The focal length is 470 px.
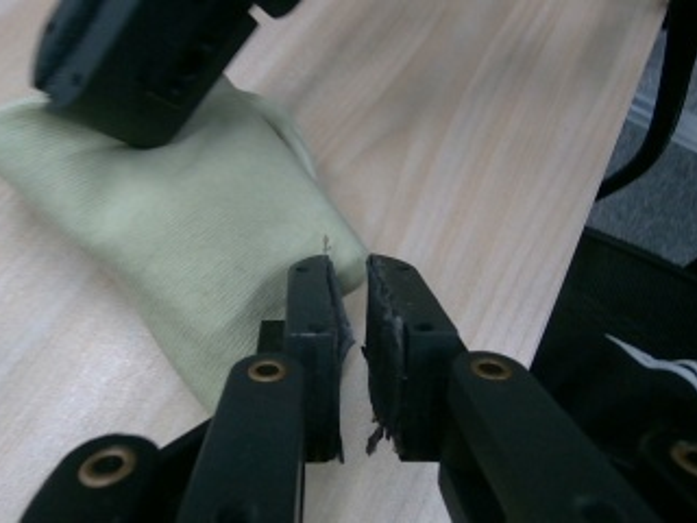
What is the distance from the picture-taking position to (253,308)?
0.097m

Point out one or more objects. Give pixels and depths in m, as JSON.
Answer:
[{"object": "cloth", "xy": [177, 219], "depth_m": 0.092}]

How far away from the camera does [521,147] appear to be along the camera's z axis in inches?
6.05

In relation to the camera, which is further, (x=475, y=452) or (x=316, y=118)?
(x=316, y=118)

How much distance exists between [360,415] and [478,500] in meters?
0.042

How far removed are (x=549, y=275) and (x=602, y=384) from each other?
0.121m

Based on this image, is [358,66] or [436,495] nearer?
[436,495]

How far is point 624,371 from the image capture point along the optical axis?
235mm

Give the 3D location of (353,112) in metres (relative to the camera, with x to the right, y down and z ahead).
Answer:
(0.001, -0.047, 0.148)

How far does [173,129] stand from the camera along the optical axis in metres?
0.089

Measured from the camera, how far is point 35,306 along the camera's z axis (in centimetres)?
11.3

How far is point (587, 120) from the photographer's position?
0.161 meters

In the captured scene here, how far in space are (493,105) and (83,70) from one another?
0.401 feet

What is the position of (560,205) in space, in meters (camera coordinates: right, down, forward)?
(0.064, -0.017, 0.148)

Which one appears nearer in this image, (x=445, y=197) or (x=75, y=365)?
(x=75, y=365)

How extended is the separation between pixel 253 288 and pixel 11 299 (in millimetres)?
67

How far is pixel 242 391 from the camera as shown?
59 mm

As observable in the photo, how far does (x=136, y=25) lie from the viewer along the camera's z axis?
8.0 centimetres
